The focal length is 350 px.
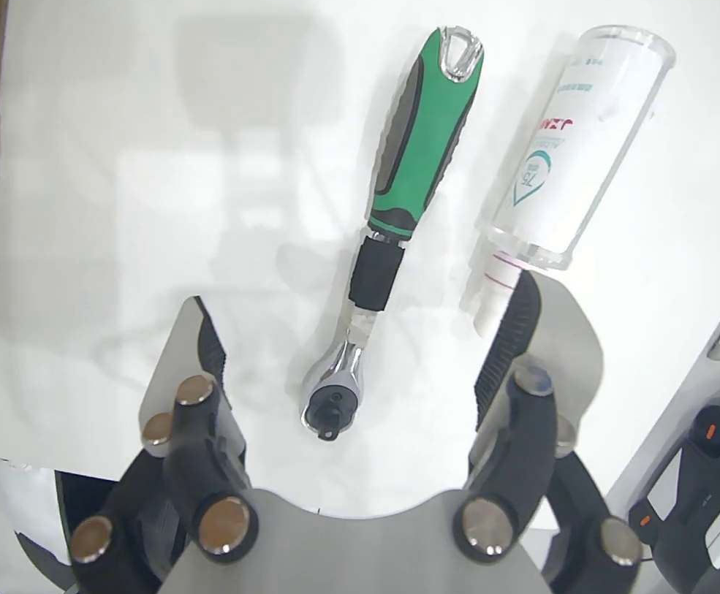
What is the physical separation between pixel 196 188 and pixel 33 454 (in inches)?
7.74

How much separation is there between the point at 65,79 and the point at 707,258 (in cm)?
34.8

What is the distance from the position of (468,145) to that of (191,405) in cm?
15.4

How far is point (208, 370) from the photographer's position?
0.099m

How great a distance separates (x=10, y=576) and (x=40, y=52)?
4.516 feet

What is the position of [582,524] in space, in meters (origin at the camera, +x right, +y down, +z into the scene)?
(0.043, 0.045, 0.067)

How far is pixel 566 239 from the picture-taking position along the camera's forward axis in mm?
144

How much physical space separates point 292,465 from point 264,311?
107mm

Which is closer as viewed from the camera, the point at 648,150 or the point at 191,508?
the point at 191,508

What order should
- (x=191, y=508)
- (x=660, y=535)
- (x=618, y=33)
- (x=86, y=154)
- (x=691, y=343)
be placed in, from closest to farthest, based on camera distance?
(x=191, y=508)
(x=618, y=33)
(x=86, y=154)
(x=691, y=343)
(x=660, y=535)

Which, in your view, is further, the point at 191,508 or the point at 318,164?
the point at 318,164

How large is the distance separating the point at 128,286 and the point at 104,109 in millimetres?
84

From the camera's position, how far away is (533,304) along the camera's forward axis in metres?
0.097

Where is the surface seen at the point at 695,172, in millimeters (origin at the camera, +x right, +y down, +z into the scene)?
(184, -66, 173)

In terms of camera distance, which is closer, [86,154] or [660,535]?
[86,154]

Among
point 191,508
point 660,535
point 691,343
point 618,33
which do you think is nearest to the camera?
point 191,508

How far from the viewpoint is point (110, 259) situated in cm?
17.4

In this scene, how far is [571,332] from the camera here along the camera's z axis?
0.087 m

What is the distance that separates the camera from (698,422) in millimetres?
1102

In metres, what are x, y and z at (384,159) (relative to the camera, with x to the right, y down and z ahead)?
(0.010, -0.057, 0.147)

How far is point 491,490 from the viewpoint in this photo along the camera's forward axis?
66 millimetres

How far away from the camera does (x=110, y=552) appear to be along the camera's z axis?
69mm

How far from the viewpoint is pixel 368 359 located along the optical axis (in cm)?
20.4
